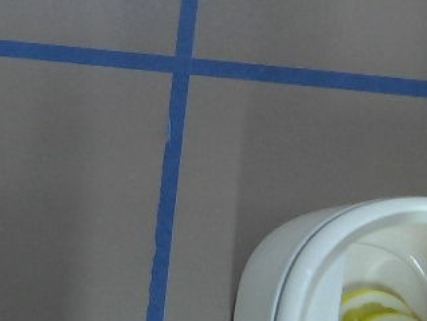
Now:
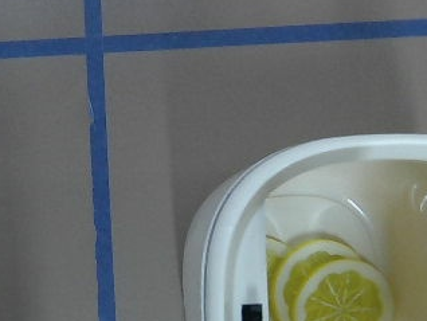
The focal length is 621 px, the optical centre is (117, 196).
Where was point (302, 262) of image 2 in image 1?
[355, 310]
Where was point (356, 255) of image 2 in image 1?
[409, 312]
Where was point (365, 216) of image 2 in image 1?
[424, 275]
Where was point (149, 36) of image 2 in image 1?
[237, 65]
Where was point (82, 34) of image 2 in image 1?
[172, 53]
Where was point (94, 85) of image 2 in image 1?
[176, 104]
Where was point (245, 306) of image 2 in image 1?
out of view
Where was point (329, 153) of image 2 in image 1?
[420, 213]
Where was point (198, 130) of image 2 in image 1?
[270, 164]
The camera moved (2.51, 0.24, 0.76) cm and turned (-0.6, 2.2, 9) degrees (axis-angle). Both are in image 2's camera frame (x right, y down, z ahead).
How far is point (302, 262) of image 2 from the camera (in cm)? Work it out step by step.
In image 1: (355, 310)
Lens distortion: small
Corrected for the turn = (355, 310) rotated by (0.6, -2.2, -9) degrees = (342, 266)
Disparity in x = 342 - 302 = 40 px
Pixels from centre = 342 - 117 = 225 px
Depth = (focal length * move right - pixels from centre * move ahead) / disparity = (621 * 2.51 - 225 * 0.76) / 40 = (1558.71 - 171) / 40 = 1387.71 / 40 = 34.7 cm
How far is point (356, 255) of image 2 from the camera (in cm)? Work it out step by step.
In image 1: (409, 312)
Lens distortion: small
Corrected for the turn = (409, 312) rotated by (0.6, -2.2, -9) degrees = (394, 259)
Disparity in x = 394 - 356 = 38 px
Pixels from centre = 394 - 117 = 277 px
Depth = (focal length * move right - pixels from centre * move ahead) / disparity = (621 * 2.51 - 277 * 0.76) / 38 = (1558.71 - 210.52) / 38 = 1348.19 / 38 = 35.5 cm
